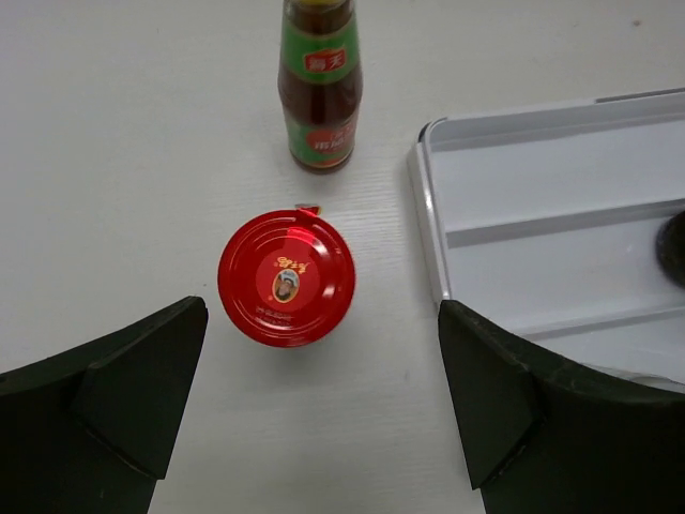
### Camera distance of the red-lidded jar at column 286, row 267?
The camera is 198 millimeters from the red-lidded jar at column 286, row 267.

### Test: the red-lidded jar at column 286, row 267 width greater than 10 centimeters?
No.

